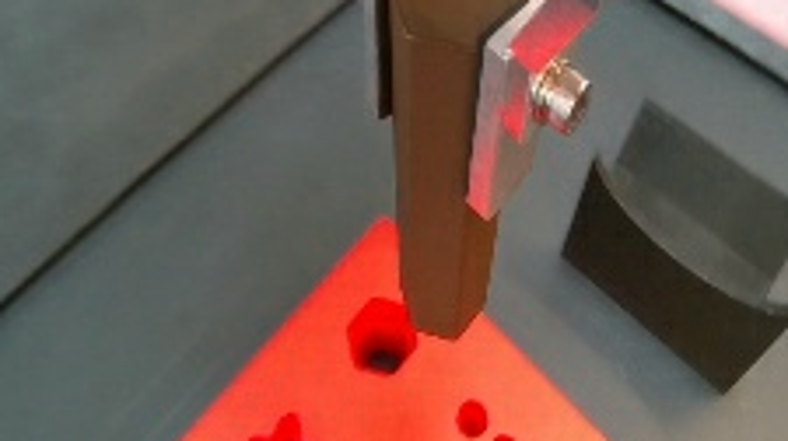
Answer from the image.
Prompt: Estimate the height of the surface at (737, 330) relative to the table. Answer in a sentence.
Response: Measured up from the table, the surface at (737, 330) is at 4.4 cm.

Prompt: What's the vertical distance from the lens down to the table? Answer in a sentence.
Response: The camera is 30.9 cm above the table.

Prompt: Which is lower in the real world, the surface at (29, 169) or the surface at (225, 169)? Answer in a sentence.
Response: The one that's lower is the surface at (225, 169).

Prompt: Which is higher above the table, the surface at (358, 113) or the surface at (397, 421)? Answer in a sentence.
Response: Of the surface at (358, 113) and the surface at (397, 421), the surface at (397, 421) is higher.

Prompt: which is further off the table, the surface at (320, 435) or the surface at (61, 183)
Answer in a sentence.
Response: Of the surface at (320, 435) and the surface at (61, 183), the surface at (320, 435) is higher.

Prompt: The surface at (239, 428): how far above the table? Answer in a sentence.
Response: Measured up from the table, the surface at (239, 428) is at 4.8 cm.

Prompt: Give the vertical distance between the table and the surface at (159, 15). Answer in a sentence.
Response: Measured up from the table, the surface at (159, 15) is at 5.5 cm.

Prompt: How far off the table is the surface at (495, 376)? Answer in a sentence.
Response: Relative to the table, the height of the surface at (495, 376) is 4.9 cm.

